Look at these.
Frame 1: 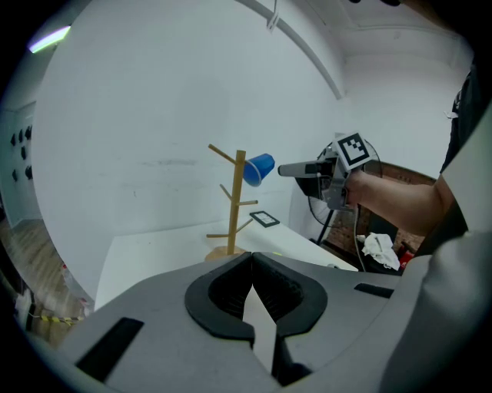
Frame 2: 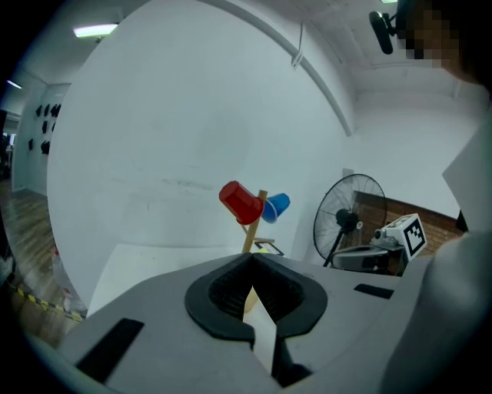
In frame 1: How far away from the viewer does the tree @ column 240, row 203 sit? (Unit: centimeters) 27 cm.
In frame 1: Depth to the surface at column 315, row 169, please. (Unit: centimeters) 21 cm.
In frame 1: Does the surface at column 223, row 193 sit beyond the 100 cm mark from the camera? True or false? False.
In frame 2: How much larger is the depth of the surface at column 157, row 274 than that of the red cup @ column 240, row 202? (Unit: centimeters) 7 cm.
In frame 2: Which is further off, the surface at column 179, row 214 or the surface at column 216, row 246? The surface at column 216, row 246.
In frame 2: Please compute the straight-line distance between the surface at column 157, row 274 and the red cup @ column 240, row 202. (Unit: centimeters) 37 cm.
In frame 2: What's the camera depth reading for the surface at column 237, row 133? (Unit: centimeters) 48 cm.
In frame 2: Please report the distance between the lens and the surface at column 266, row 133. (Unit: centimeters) 55 cm.
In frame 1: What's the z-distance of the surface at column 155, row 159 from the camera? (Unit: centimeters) 35 cm.
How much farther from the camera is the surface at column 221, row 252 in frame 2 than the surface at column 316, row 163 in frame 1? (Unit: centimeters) 31 cm.
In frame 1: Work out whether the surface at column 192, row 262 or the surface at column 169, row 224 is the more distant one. The surface at column 169, row 224.
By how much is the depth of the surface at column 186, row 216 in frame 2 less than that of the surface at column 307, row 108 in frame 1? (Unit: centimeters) 28 cm.
